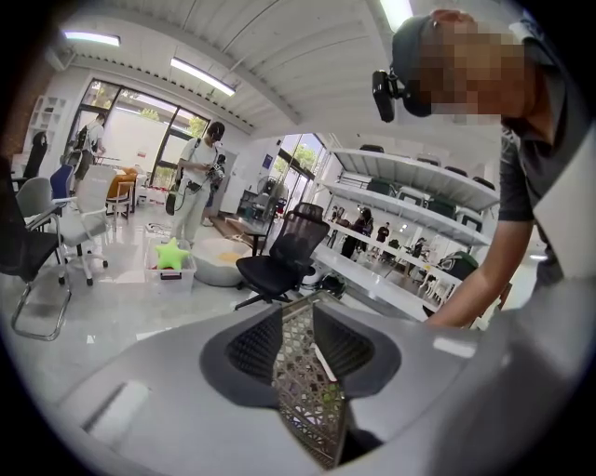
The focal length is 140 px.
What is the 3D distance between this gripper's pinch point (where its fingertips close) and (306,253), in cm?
123.2

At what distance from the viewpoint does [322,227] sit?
1347 mm

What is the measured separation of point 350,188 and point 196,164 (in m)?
1.65

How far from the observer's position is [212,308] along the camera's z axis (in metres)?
1.03

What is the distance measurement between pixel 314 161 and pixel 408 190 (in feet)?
20.66

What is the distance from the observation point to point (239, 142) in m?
3.36

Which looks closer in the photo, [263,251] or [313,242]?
[313,242]

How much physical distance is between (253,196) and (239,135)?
1908 millimetres

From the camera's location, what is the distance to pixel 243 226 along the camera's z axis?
124.98 inches

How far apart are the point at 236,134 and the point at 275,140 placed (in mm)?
1441

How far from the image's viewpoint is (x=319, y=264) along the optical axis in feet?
5.99

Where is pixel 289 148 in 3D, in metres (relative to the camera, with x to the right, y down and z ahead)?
(-0.457, -3.463, 4.993)

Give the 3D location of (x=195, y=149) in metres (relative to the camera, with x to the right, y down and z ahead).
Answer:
(-1.160, -0.956, 1.179)

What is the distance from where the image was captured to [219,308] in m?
1.06

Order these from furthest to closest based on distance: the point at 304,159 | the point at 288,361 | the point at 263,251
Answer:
the point at 304,159 > the point at 263,251 > the point at 288,361

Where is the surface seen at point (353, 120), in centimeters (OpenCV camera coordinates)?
(85.5, -188.5, 182.0)

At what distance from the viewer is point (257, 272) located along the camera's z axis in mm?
1102

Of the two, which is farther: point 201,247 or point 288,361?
point 201,247

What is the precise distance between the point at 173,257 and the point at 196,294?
0.41 metres

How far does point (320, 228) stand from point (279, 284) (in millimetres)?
648

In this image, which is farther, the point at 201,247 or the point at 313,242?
the point at 201,247

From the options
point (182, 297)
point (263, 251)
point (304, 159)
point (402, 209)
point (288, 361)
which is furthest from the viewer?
point (304, 159)

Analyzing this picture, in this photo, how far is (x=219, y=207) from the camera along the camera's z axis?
344.9 cm

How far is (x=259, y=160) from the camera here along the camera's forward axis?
160.87 inches

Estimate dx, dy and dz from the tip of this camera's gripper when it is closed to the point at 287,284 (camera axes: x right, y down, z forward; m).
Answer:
(-0.117, 0.340, 0.993)

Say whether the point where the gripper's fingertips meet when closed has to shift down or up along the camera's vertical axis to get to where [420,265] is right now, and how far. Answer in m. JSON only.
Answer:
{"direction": "down", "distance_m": 0.191}

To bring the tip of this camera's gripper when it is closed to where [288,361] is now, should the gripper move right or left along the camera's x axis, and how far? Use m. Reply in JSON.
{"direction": "left", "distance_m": 0.043}
